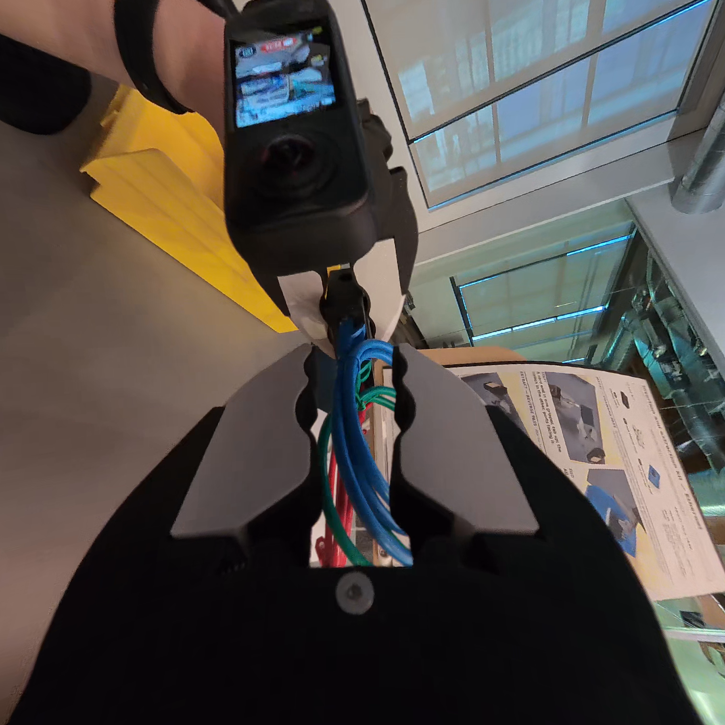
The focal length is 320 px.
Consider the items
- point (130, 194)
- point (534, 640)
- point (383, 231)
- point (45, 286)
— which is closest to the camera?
point (534, 640)

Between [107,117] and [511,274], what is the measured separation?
474.6cm

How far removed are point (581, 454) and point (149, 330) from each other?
1.706ft

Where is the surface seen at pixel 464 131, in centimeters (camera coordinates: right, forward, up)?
(85.4, 274.5, 193.3)

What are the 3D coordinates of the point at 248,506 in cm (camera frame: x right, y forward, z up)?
(-2.3, 6.6, -3.0)

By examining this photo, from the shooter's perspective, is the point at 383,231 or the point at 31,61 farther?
the point at 31,61

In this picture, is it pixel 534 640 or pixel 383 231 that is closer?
pixel 534 640

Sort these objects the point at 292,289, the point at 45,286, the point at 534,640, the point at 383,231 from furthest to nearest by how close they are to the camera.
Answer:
the point at 45,286 > the point at 292,289 > the point at 383,231 > the point at 534,640

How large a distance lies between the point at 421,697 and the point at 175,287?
1.288 ft

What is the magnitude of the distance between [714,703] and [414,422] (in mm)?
5115

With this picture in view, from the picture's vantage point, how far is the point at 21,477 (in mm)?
210

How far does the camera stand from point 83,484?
239 millimetres

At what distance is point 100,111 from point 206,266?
0.538 feet

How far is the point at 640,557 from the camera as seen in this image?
372 mm

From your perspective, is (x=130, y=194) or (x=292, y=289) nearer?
(x=292, y=289)

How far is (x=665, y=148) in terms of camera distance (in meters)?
2.767

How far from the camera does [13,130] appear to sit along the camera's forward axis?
24.7cm

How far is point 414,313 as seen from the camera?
488.4cm

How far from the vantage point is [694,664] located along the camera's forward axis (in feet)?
10.617

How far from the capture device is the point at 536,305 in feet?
16.428

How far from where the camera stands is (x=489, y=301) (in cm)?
487.8

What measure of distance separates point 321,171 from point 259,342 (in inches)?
15.43

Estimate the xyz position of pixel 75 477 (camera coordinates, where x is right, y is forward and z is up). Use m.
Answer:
(-0.210, 0.235, -0.084)
